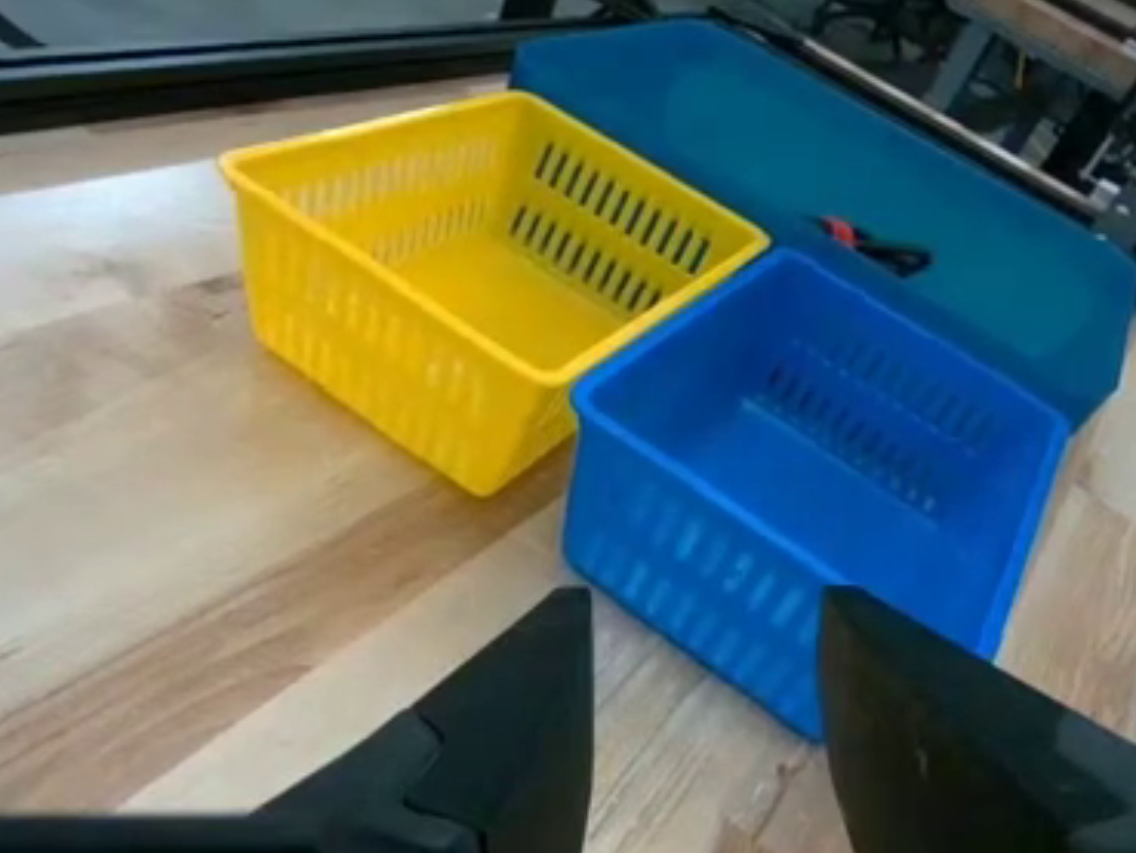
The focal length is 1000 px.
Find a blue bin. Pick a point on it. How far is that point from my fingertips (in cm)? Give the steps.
Where the fingertips would meet: pixel (718, 635), depth ≈ 11.0 cm
Blue bin: pixel (814, 454), depth ≈ 35.7 cm
Forward = object depth − fingertip depth = 35.7 − 11.0 = 24.7 cm
Right of the fingertips ≈ 5.7 cm
Down from the fingertips ≈ -2.2 cm
Total distance = √(forward² + right² + down²) = √(24.7² + 5.7² + (-2.2)²) = 25.4 cm
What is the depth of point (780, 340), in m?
0.354
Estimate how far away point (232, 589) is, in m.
0.229
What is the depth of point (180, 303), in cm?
29.8
